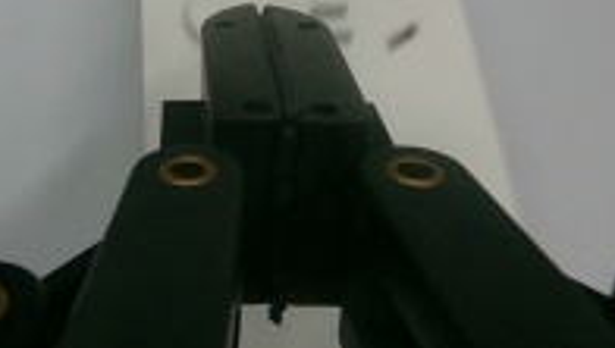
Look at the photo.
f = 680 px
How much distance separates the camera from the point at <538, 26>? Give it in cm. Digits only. 18.6
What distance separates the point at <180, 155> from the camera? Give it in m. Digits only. 0.078
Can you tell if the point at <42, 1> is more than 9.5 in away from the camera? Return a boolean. False
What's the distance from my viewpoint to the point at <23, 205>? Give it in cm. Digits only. 14.9
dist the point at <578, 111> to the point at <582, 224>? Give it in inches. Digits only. 1.2
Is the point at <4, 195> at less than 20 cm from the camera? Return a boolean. True
